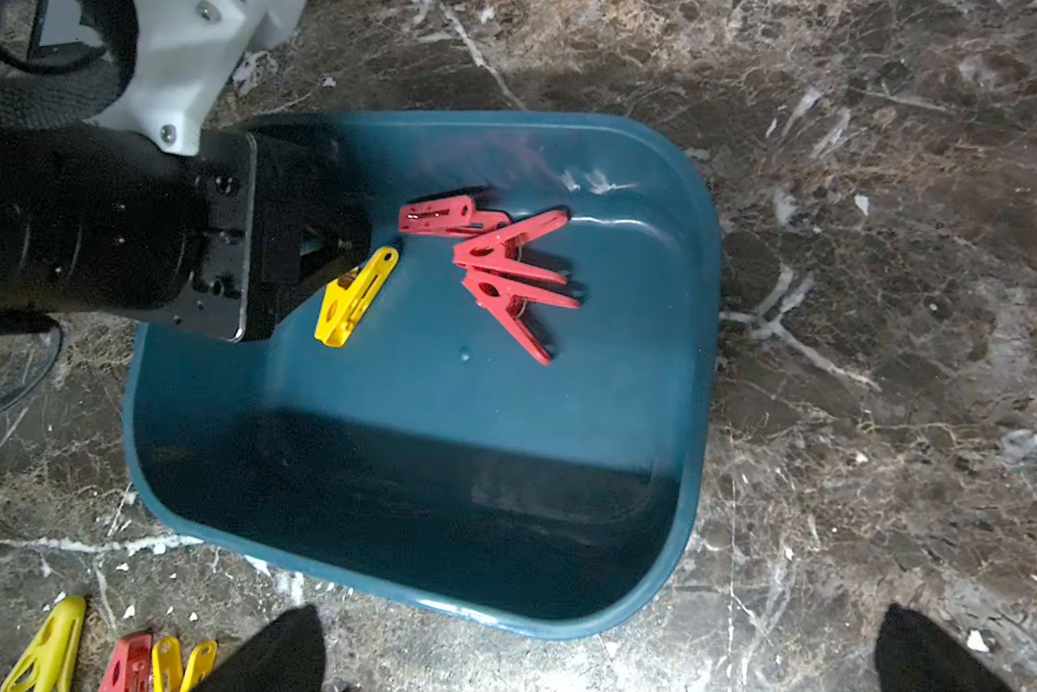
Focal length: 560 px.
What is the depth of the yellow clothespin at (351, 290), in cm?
26.2
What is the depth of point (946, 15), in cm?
23.5
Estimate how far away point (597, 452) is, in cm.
24.5
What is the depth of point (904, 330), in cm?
22.3
